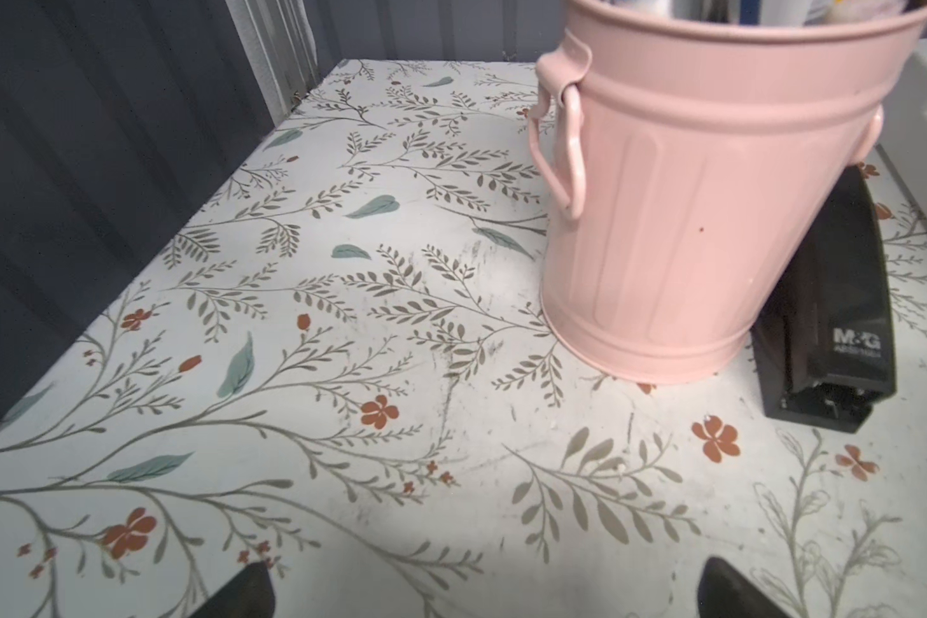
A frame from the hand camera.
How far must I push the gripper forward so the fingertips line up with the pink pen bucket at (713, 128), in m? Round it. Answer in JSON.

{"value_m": 0.05}

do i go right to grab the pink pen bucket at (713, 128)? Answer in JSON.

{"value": true}

